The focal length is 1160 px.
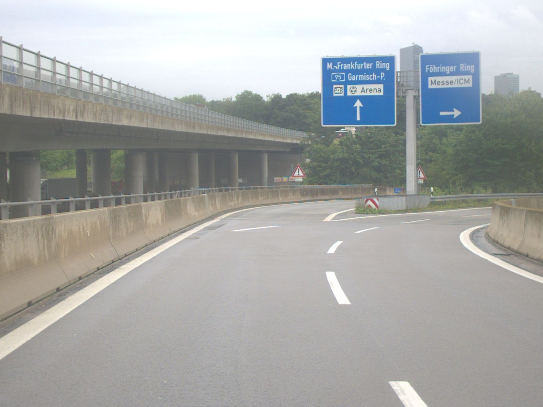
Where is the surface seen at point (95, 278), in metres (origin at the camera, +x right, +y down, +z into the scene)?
(-2.77, 1.17, 18.23)

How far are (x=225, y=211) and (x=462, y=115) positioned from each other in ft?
69.8

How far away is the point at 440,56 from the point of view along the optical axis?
70269 millimetres

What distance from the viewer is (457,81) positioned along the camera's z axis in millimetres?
70034

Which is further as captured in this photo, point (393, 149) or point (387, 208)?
point (393, 149)

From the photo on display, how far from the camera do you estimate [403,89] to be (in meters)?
71.2

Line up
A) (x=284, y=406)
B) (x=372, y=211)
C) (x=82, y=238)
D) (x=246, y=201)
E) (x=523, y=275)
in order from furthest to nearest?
(x=246, y=201) > (x=372, y=211) > (x=523, y=275) > (x=82, y=238) > (x=284, y=406)

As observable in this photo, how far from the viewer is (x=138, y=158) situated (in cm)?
7919

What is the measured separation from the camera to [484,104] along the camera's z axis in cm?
6956

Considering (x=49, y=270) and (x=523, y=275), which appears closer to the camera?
(x=49, y=270)

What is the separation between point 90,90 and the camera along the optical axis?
3930 cm

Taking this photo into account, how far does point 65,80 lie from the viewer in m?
34.8

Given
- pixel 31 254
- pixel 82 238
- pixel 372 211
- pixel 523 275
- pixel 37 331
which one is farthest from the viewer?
pixel 372 211

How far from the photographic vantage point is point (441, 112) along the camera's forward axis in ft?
231

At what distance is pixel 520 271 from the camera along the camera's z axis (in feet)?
71.0

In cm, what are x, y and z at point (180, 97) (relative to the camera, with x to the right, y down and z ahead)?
(-525, -605, 6673)

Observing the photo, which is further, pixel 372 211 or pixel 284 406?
pixel 372 211

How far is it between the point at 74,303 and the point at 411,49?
57.9m

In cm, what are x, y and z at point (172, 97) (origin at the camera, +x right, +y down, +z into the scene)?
(-530, -567, 6231)

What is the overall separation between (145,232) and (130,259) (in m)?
3.98

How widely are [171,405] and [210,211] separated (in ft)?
132

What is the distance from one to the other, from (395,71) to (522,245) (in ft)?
145

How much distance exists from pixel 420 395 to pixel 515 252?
2021 cm
